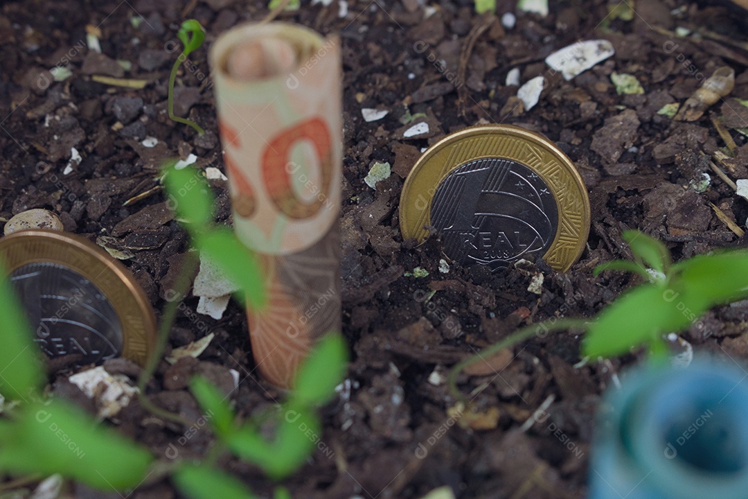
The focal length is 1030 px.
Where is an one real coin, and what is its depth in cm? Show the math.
Position in the image: (498, 198)
Endpoints: (405, 184), (589, 215)
Span in pixels = √((589 − 405)² + (215 − 184)²) = 187 px
Physical span ≈ 2.8 cm
Distance = focal length × physical span ÷ span in pixels = 1030 × 2.8 ÷ 187 = 15.4 cm
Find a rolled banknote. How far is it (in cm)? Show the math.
Position in the image: (285, 181)
Endpoints: (273, 22), (291, 384)
Span in pixels = √((291 − 273)² + (384 − 22)²) = 362 px
Physical span ≈ 4.3 cm
Distance = focal length × physical span ÷ span in pixels = 1030 × 4.3 ÷ 362 = 12.2 cm
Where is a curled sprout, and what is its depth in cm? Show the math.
Position in the image: (189, 46)
Endpoints: (179, 122), (190, 19)
Span in pixels = √((190 − 179)² + (122 − 19)²) = 104 px
Physical span ≈ 1.8 cm
Distance = focal length × physical span ÷ span in pixels = 1030 × 1.8 ÷ 104 = 17.8 cm
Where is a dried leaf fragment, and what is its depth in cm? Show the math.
Position in the image: (708, 94)
Endpoints: (679, 120), (734, 69)
Span in pixels = √((734 − 679)² + (120 − 69)²) = 75 px
Physical span ≈ 1.4 cm
Distance = focal length × physical span ÷ span in pixels = 1030 × 1.4 ÷ 75 = 19.2 cm
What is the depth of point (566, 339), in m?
0.148
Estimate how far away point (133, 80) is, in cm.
20.0
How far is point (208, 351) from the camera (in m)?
0.150
